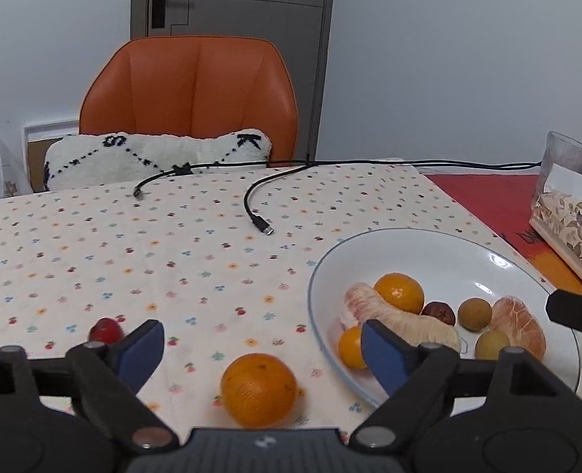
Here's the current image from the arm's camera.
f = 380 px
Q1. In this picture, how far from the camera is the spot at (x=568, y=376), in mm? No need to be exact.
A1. 192 mm.

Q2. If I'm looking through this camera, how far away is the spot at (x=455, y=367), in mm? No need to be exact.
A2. 93 mm.

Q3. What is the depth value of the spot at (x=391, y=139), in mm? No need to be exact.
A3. 1337 mm.

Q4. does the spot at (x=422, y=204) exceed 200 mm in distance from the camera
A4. Yes.

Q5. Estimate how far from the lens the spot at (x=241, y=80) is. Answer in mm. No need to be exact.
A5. 762 mm.

